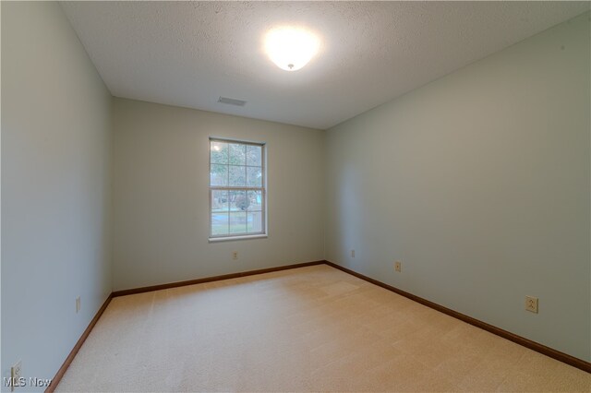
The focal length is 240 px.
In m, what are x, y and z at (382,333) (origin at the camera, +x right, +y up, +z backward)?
(0.76, -1.19, -2.08)

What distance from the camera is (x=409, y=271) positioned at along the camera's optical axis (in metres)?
2.87

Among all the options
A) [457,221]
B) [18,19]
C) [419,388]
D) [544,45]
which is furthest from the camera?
[457,221]

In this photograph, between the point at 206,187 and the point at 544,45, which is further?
the point at 206,187

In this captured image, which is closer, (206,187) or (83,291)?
(83,291)

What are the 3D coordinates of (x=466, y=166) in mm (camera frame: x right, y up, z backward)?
(1662, 291, -2322)

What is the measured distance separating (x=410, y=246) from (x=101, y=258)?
11.2 ft

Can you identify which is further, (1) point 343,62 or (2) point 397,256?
(2) point 397,256

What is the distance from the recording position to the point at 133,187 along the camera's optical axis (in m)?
3.01

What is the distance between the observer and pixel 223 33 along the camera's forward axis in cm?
183

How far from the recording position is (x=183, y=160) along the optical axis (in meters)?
3.28

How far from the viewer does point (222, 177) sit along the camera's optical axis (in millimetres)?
3633

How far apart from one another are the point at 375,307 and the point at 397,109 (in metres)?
2.38

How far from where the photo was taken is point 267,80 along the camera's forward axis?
2557 mm

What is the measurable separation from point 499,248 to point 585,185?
724 millimetres

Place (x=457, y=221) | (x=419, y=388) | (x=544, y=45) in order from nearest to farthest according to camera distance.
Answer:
(x=419, y=388), (x=544, y=45), (x=457, y=221)

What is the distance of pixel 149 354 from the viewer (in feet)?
5.93

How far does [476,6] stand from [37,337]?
10.9 ft

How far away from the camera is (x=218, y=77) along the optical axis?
8.11 feet

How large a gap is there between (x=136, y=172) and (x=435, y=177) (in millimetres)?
3561

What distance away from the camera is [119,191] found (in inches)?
115

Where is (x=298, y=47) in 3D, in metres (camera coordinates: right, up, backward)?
(0.03, 1.17, -1.88)

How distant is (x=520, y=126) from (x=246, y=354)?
2840 millimetres
